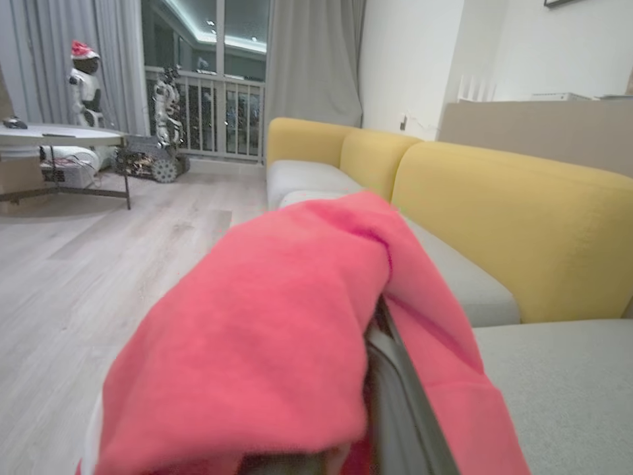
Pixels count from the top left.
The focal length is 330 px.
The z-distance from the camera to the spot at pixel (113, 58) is ten feet.
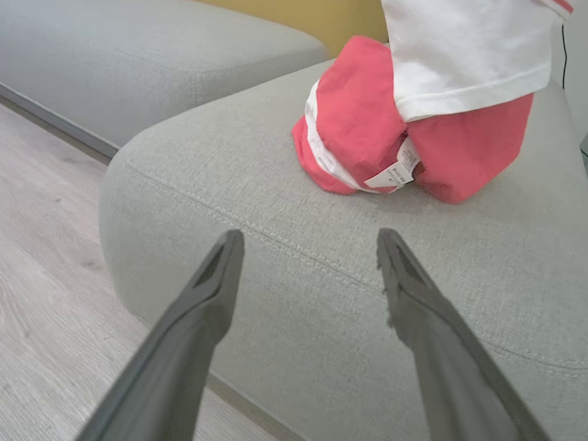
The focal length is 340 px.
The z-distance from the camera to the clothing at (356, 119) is one foot.
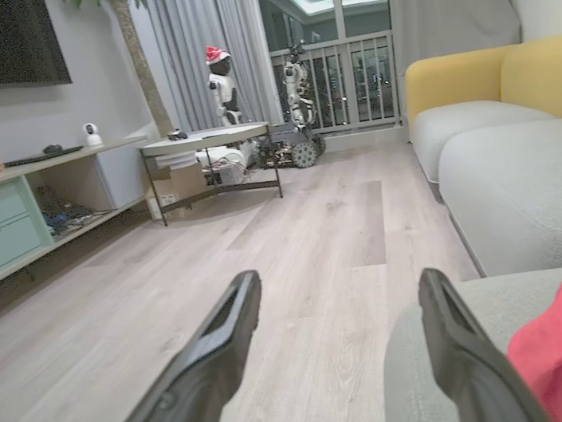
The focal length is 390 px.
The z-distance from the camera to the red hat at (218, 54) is eleven feet.
